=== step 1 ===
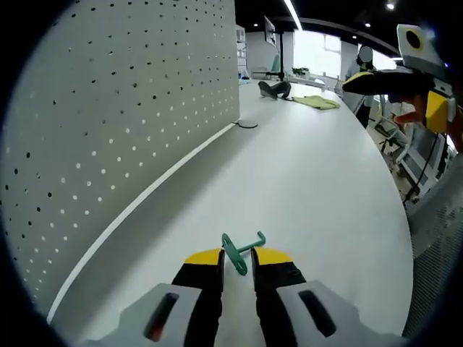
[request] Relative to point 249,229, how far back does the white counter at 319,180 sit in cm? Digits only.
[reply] 5.2
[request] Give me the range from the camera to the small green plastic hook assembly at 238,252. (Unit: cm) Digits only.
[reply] 13.6
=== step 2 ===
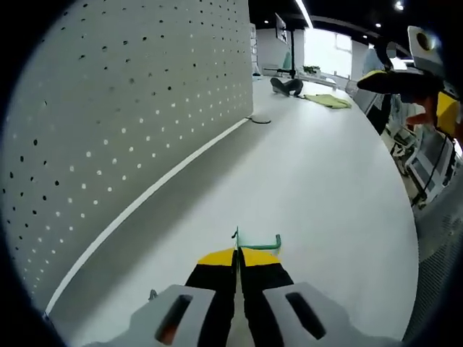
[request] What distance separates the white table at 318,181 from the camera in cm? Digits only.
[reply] 20.0
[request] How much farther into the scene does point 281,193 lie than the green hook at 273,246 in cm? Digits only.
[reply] 5.4
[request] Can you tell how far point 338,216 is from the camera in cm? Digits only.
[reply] 15.2
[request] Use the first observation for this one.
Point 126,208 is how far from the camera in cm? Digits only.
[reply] 18.1
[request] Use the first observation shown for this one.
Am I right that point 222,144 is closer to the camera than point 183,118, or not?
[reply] no
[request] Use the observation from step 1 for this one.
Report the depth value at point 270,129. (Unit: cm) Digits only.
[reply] 35.7
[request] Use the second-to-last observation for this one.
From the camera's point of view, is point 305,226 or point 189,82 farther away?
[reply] point 189,82
